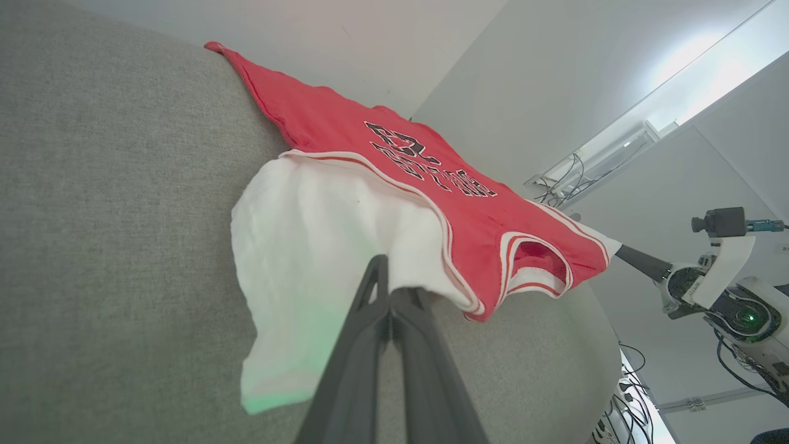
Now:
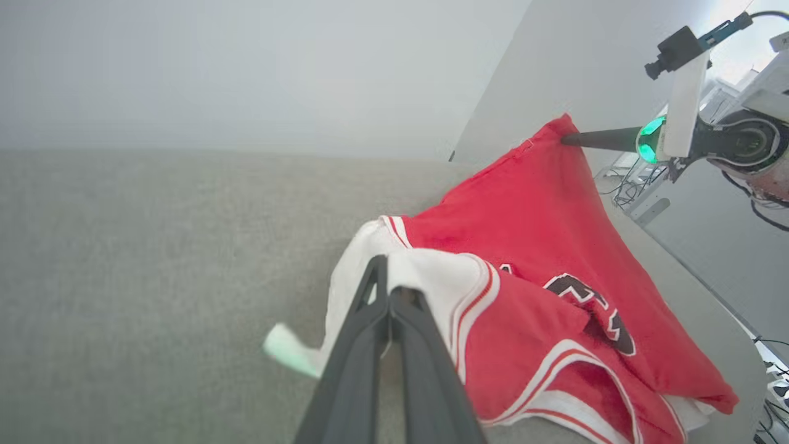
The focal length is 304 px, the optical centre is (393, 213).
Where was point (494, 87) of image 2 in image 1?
[456, 62]
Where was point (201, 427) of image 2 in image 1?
[75, 332]
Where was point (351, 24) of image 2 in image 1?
out of view
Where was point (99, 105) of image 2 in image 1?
out of view
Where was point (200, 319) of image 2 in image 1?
[88, 214]
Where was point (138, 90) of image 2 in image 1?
out of view
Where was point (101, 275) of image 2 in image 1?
out of view
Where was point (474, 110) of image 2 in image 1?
[432, 79]
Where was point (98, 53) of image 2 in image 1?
out of view
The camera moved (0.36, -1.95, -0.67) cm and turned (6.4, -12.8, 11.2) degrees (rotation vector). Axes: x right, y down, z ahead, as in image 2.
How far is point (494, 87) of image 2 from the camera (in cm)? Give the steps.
Match in image 1: (456, 62)
Lens distortion: small
With the camera's turn undone = (456, 62) rotated by (-6.4, 12.8, -11.2) degrees = (497, 79)
Parallax in y = 79 - 87 = -8 px, too small to triangulate
Estimated depth ≈ 69.7 cm
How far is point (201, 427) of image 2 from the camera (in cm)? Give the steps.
Match in image 1: (75, 332)
Lens distortion: too large to triangulate
Estimated depth ≈ 14.6 cm
